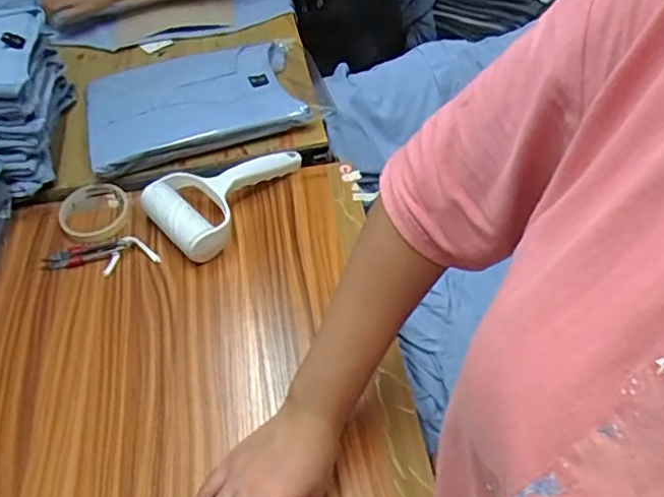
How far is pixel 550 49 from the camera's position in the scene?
0.290m

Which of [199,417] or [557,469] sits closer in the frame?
[557,469]

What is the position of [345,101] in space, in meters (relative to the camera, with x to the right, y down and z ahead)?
(0.020, -0.231, 0.947)

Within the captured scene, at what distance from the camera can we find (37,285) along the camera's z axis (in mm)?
644

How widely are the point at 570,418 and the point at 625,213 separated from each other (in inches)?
2.90

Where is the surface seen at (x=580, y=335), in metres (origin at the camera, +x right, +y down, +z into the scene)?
(0.088, 0.031, 0.221)

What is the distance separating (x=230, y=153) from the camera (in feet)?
2.504

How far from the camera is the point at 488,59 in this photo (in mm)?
1033

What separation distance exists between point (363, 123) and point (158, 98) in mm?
330

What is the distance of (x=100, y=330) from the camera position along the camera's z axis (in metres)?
0.594

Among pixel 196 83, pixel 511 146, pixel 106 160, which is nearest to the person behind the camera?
pixel 511 146

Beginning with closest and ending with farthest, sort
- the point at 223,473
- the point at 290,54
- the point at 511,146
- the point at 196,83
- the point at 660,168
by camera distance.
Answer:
the point at 660,168 → the point at 511,146 → the point at 223,473 → the point at 196,83 → the point at 290,54

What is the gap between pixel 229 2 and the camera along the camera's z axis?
1.034 meters

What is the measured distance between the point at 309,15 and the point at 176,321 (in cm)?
78.4

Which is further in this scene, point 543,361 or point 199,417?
point 199,417

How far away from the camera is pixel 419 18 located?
1729 millimetres

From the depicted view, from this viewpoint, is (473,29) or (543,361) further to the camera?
(473,29)

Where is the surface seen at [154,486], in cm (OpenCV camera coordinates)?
(-14.9, 19.9, 49.6)

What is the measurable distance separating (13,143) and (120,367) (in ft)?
0.994

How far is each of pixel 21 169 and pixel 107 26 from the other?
0.397m

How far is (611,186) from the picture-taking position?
0.227m

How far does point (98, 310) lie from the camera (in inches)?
24.14

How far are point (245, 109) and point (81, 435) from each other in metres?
0.427
